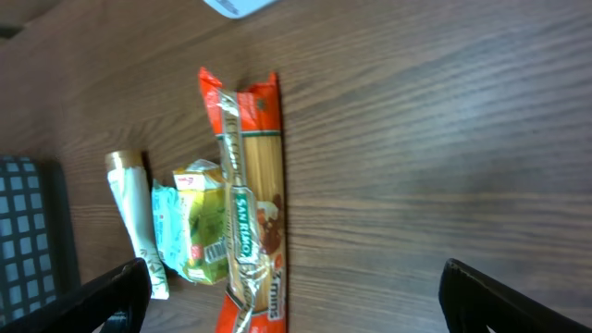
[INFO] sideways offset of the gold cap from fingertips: Left 23.7 centimeters.
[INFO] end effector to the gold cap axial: 30.7 centimeters.
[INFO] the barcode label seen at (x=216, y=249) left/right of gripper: Left.
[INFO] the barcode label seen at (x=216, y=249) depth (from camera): 34.4 centimeters.
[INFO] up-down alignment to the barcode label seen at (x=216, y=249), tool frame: Down 16.0 centimeters.
